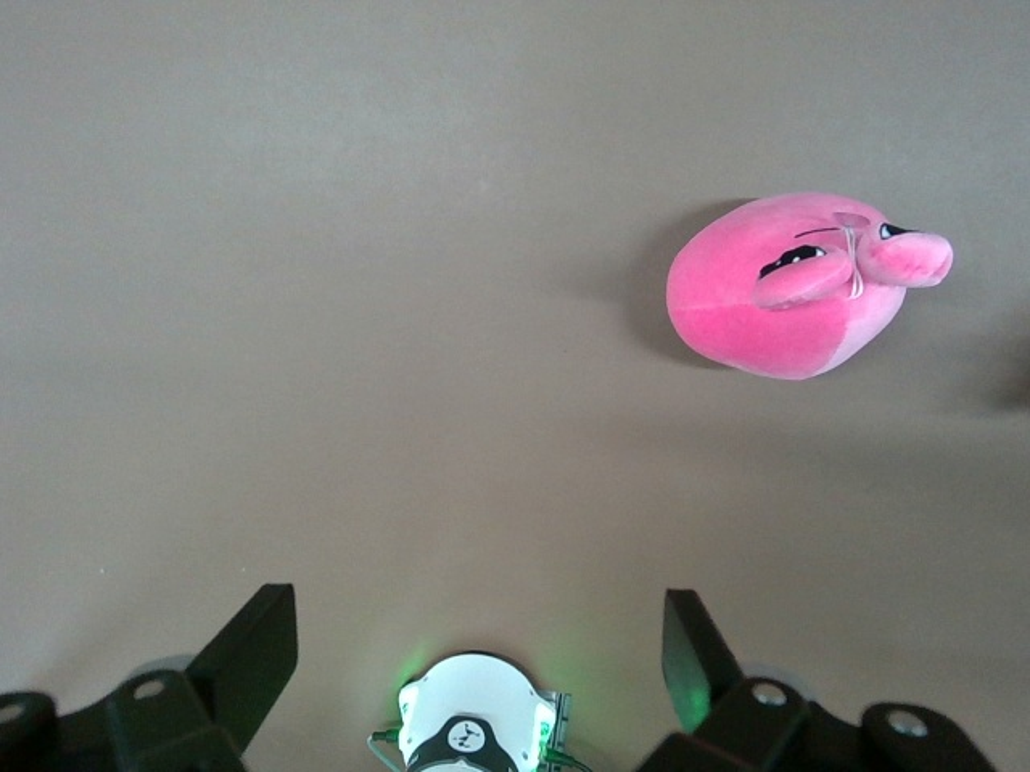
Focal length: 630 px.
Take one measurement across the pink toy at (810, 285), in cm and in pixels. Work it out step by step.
Real span ≈ 13.4 cm
Opposite edges: (743, 206), (862, 345)
Apparent span = √((862 − 743)² + (345 − 206)²) = 183 px
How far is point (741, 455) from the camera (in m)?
0.602
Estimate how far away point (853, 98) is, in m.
0.509
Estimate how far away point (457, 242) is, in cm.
57.5
